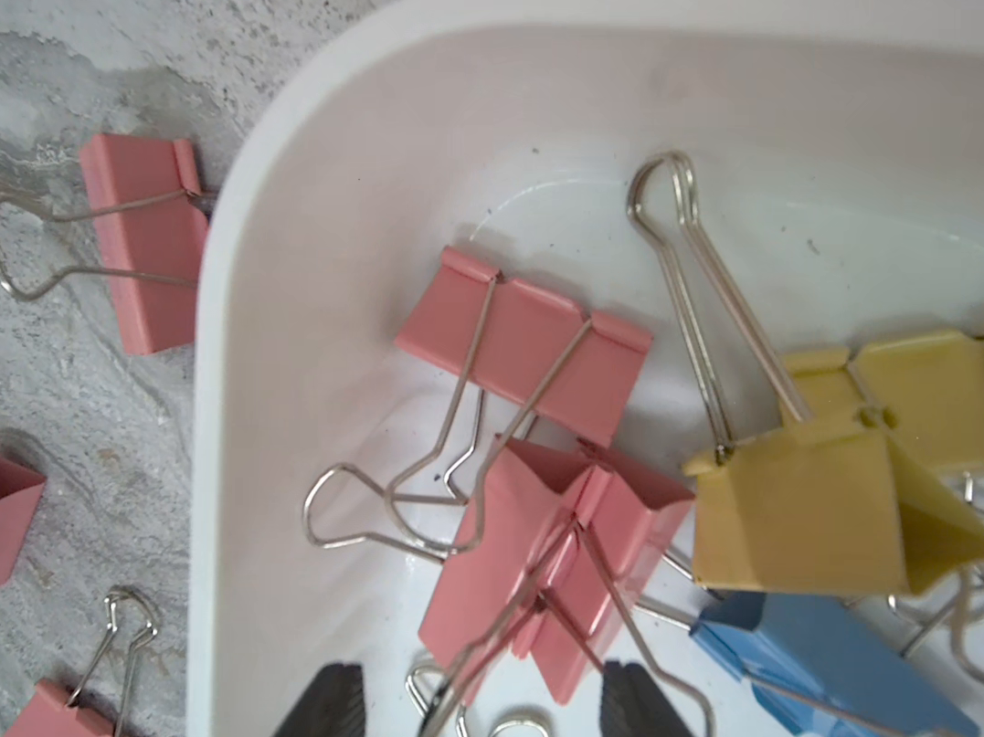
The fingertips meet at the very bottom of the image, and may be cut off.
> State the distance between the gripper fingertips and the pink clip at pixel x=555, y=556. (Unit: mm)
35 mm.
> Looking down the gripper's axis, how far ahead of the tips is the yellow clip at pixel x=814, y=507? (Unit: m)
0.019 m.
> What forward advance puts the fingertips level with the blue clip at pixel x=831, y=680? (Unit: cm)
1.9 cm.
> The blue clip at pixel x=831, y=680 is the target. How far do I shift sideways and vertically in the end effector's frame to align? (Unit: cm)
Right by 6.8 cm, then down by 2.2 cm.
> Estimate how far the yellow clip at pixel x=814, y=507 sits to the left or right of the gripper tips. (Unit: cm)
Right by 5.4 cm.
